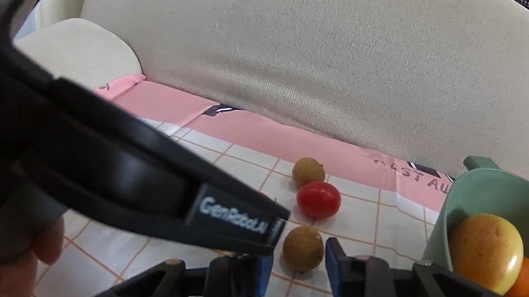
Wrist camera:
To reach the orange @ x=527, y=285, which vertical direction in the picture must the green bowl @ x=516, y=194 travel? down
Would the gripper, opening to 0.6 inches, be wide enough for the red tomato @ x=318, y=199? Answer yes or no. no
What horizontal direction, left or right, takes the orange @ x=527, y=285 to the red tomato @ x=318, y=199 in this picture? left
right or left: where does the green bowl @ x=516, y=194 have to go to get to the red tomato @ x=318, y=199? left
